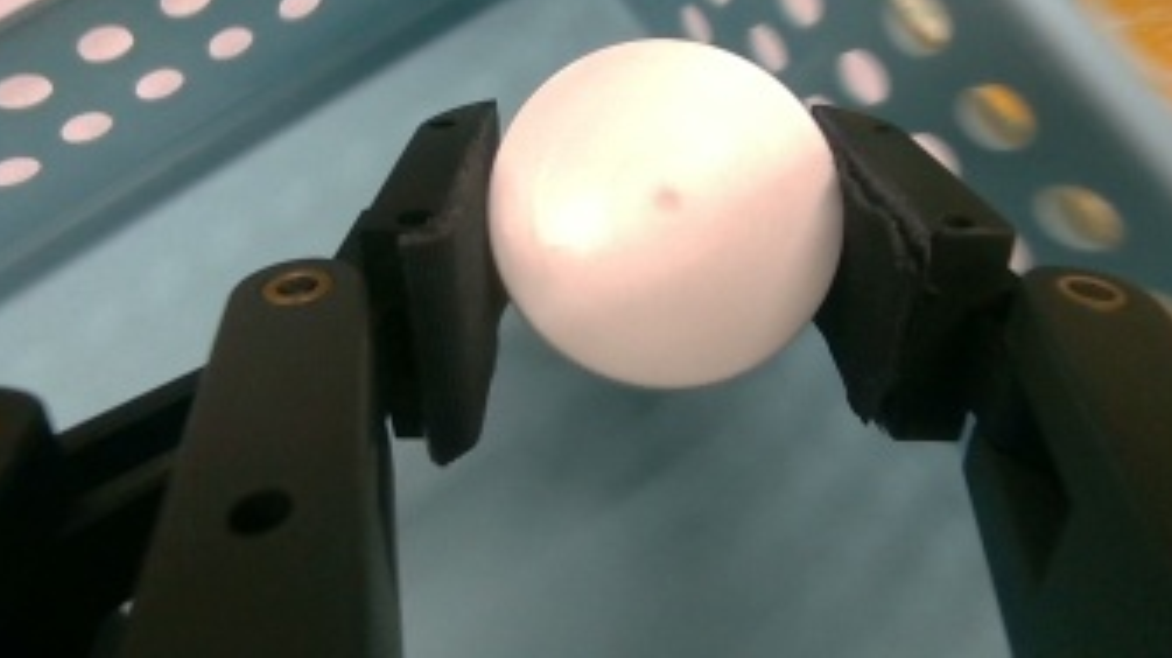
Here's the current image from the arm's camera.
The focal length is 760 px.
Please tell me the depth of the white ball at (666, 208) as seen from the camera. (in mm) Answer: 77 mm
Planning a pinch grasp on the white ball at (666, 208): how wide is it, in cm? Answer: 3.9 cm
